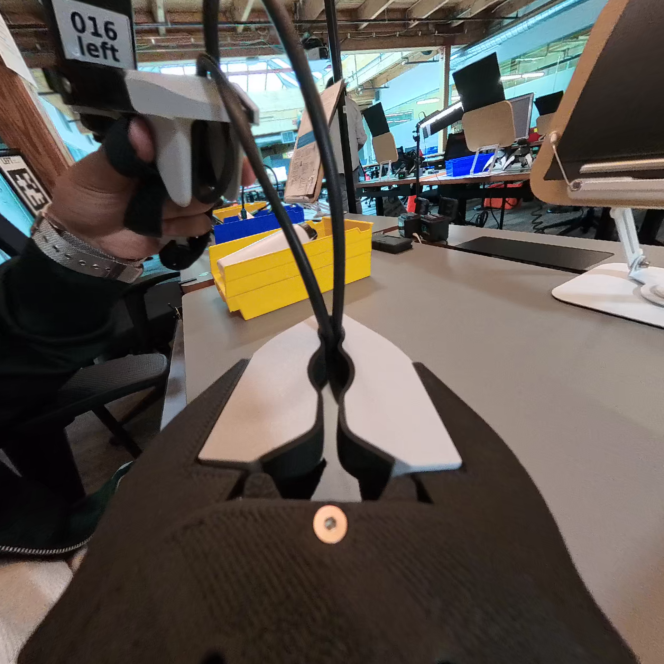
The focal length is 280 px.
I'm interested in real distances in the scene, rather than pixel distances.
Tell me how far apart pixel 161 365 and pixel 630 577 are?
0.460 metres

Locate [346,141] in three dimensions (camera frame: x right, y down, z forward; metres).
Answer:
(0.078, -1.036, 1.513)

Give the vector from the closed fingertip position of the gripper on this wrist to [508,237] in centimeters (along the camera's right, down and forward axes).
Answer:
(40.2, -20.8, 49.0)

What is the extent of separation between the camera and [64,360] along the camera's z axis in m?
0.283

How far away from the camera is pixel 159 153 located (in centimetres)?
15.4

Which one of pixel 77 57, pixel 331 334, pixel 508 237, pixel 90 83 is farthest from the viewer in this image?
pixel 508 237

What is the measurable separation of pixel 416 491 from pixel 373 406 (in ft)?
0.081

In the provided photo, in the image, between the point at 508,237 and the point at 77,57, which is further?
the point at 508,237

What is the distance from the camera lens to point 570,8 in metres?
4.750

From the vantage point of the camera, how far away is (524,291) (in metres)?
0.414

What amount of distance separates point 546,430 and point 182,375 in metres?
0.437

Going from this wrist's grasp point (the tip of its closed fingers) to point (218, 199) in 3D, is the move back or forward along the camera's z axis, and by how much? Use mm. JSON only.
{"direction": "forward", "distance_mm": 28}

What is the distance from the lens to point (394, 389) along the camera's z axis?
8.6 cm

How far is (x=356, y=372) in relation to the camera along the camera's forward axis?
9.2 centimetres

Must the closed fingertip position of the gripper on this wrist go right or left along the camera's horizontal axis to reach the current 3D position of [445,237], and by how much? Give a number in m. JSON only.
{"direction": "right", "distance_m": 0.282}

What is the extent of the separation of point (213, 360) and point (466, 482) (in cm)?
38.3

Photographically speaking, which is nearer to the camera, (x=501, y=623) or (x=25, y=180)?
(x=501, y=623)

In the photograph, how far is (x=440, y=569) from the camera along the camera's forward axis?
0.148ft

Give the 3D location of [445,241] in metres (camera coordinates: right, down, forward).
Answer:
(0.276, -0.219, 0.678)

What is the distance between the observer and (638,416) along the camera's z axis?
216 millimetres

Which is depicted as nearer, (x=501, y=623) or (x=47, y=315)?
(x=501, y=623)

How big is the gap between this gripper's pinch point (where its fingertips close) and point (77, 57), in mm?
236

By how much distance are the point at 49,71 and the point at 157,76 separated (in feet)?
0.236

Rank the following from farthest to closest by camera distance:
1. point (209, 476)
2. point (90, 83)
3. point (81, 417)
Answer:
point (81, 417), point (90, 83), point (209, 476)

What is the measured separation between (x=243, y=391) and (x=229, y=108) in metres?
0.116

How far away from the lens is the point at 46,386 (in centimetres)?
29.5

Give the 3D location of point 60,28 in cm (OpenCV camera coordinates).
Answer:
(-16.2, -18.2, 16.7)
